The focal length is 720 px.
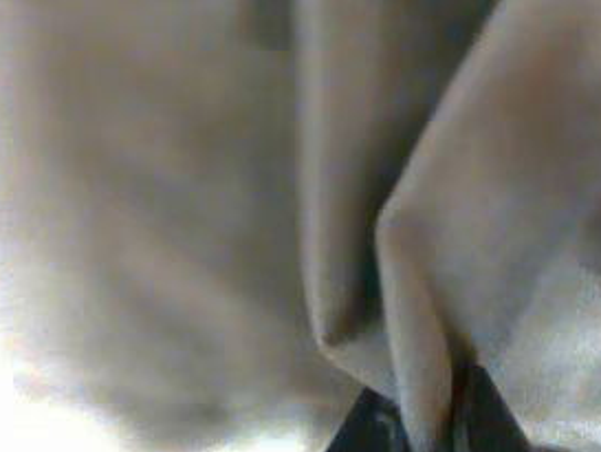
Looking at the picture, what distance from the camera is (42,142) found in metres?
0.100

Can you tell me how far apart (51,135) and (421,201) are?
0.161 feet

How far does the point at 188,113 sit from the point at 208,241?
1.9 cm

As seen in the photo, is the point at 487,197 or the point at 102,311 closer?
the point at 487,197

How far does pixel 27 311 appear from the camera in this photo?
0.117 meters

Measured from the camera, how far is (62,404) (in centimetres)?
12.0

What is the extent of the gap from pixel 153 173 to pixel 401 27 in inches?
1.54

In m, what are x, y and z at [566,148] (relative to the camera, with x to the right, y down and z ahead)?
(0.033, -0.009, 0.085)

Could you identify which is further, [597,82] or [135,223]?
[135,223]

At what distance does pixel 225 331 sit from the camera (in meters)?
0.110

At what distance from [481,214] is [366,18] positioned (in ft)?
0.093

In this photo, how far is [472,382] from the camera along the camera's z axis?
0.279 ft

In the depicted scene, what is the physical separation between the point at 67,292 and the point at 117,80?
0.035 m

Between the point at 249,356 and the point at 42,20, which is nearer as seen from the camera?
the point at 42,20

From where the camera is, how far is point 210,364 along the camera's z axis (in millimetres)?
113

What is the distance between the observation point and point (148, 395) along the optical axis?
116mm

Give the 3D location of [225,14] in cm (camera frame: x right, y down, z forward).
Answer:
(-0.9, -2.6, 9.0)

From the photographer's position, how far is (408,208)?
0.293 feet

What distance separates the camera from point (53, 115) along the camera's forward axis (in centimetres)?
9.7

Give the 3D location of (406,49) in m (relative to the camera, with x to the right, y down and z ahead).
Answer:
(0.013, -0.022, 0.087)

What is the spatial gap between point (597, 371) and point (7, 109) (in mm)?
86
